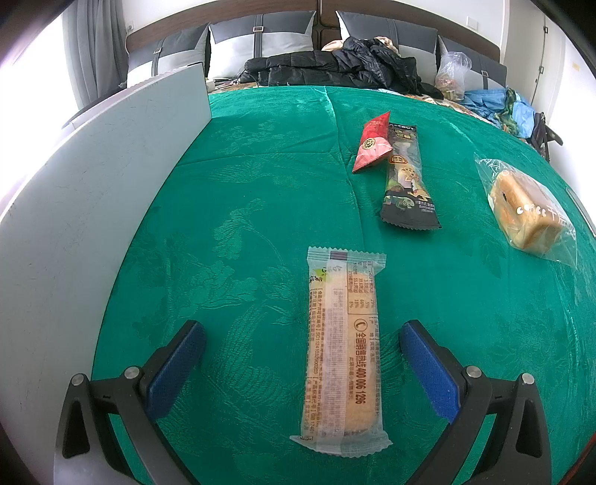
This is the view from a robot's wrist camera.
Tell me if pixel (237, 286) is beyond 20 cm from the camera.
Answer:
no
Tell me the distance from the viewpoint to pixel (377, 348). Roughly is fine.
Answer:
9 cm
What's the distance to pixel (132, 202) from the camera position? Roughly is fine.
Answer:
15 cm
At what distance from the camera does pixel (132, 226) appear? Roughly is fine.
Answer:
15 cm
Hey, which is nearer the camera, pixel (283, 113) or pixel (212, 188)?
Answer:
pixel (212, 188)
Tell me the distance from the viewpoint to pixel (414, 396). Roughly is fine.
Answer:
9 cm
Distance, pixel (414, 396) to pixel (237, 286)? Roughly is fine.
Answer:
12 cm
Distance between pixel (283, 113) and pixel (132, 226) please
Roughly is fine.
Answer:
26 cm
